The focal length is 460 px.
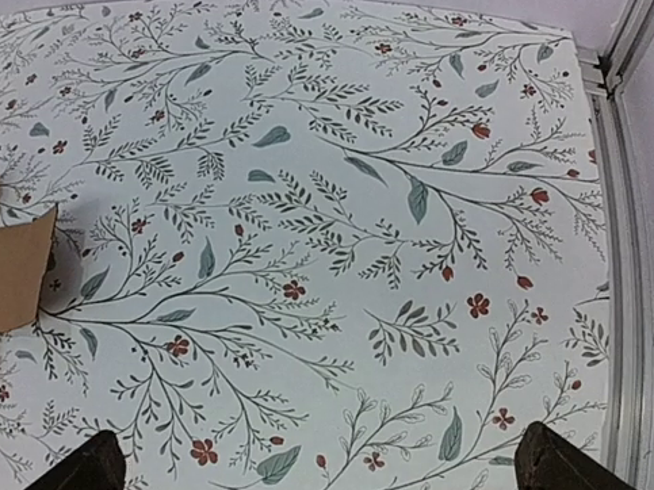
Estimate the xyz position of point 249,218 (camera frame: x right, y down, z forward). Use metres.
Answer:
(-0.058, -0.020, 0.343)

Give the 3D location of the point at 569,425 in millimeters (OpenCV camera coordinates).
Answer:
(161, 122, 264)

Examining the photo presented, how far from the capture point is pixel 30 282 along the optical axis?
305mm

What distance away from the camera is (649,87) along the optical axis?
0.355 m

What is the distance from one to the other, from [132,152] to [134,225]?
0.249ft

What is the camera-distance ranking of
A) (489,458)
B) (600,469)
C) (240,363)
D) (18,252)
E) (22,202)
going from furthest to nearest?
(22,202), (18,252), (240,363), (489,458), (600,469)

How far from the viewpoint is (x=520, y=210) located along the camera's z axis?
0.331m

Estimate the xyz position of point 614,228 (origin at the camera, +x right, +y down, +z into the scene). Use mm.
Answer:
(228, -11, 319)

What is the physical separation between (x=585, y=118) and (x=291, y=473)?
374 mm

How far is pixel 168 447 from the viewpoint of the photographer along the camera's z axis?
10.90 inches

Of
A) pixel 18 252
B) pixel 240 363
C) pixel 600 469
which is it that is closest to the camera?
pixel 600 469

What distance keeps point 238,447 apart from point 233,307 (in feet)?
0.315

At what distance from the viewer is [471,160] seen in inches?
13.83

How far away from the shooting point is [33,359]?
306mm

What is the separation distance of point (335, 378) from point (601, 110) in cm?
34.7

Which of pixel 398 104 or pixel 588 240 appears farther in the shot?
pixel 398 104

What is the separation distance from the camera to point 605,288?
29.9 cm

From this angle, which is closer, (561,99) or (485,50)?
(561,99)

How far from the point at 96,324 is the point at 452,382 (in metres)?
0.258

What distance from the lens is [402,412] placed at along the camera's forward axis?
0.915 feet

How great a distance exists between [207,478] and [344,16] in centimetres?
43.0

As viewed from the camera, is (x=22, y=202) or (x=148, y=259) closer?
(x=148, y=259)

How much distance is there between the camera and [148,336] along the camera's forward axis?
0.310 m
